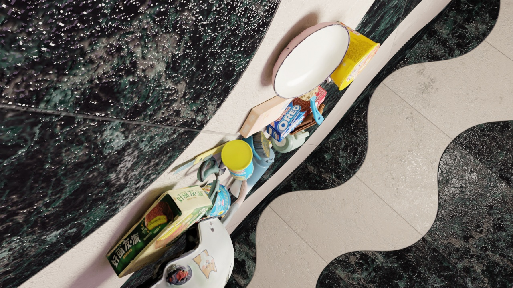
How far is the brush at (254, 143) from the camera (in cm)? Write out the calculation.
Edges: (253, 134), (268, 157)
Actual span parallel to the image plane: about 7.6 cm
Apparent span = sqrt((268 - 253)^2 + (157 - 134)^2) = 27 px
Focal length: about 370 px
Depth = focal length * actual span / apparent span = 370 * 7.6 / 27 = 104.1 cm
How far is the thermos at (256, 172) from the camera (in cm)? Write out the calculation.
Edges: (271, 148), (233, 196)
Actual span parallel to the image plane: about 20.3 cm
Apparent span = sqrt((271 - 233)^2 + (196 - 148)^2) = 61 px
Depth = focal length * actual span / apparent span = 370 * 20.3 / 61 = 123.1 cm
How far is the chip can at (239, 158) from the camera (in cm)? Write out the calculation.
Edges: (237, 139), (237, 179)
Actual span parallel to the image plane: about 10.1 cm
Apparent span = 179 - 139 = 40 px
Depth = focal length * actual span / apparent span = 370 * 10.1 / 40 = 93.4 cm
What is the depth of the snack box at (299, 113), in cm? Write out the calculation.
Edges: (269, 134), (323, 88)
Actual span parallel to the image plane: about 21.1 cm
Apparent span = sqrt((323 - 269)^2 + (134 - 88)^2) = 71 px
Depth = focal length * actual span / apparent span = 370 * 21.1 / 71 = 110.0 cm
